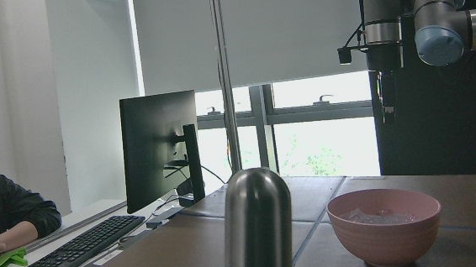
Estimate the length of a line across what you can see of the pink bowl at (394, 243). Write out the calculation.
True size ~ 16.6 cm
Opposite edges: (334, 228), (437, 228)
Size in pixels = 437 - 334 = 103 px
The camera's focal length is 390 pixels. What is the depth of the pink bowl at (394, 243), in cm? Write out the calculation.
Depth = focal length * true size / size in pixels = 390 * 16.6 / 103 = 62.9 cm
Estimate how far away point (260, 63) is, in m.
2.693
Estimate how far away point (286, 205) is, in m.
0.138
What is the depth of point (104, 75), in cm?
273.6
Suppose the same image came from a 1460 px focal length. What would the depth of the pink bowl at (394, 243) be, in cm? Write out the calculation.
Depth = focal length * true size / size in pixels = 1460 * 16.6 / 103 = 235.3 cm
